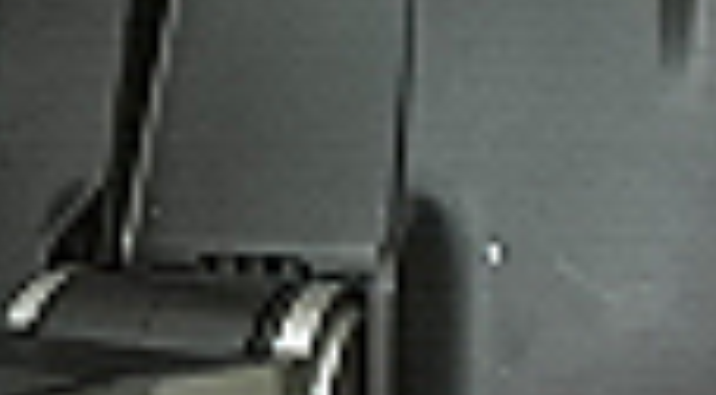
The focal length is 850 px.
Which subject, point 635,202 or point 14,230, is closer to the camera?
point 635,202

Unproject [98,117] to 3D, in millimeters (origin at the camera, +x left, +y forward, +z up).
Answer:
(167, 538, 52)

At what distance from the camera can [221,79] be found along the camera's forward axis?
54.5cm

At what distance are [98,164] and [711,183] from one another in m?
0.352

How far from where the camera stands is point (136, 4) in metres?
0.547

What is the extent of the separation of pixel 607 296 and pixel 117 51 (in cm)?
33.1

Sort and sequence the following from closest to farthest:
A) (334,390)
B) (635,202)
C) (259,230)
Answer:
(334,390)
(635,202)
(259,230)

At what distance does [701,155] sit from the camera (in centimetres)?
41.6

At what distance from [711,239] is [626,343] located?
63mm

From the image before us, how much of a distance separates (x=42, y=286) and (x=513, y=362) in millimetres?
236

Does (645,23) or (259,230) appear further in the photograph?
(259,230)

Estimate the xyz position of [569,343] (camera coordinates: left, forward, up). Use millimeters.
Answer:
(-103, 427, -71)

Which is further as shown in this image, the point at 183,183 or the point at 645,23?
the point at 183,183

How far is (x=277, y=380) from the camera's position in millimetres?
355

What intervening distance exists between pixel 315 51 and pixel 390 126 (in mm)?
75

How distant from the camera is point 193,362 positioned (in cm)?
34.8

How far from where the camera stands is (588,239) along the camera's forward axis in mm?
426

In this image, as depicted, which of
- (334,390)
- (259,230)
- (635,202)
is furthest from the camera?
(259,230)

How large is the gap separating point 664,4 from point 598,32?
3.3 centimetres

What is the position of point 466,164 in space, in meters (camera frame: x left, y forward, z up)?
(-0.056, 0.445, 0.017)

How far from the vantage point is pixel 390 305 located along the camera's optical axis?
404mm

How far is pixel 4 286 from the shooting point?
0.545 m

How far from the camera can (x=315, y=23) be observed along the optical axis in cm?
52.9
